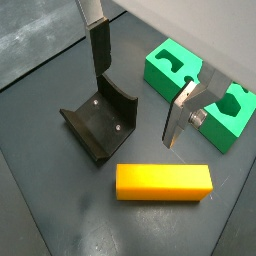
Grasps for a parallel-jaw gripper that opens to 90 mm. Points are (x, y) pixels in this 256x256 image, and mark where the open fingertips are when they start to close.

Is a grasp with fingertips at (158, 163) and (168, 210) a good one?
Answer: Yes

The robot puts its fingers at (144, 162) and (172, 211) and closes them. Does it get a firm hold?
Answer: Yes

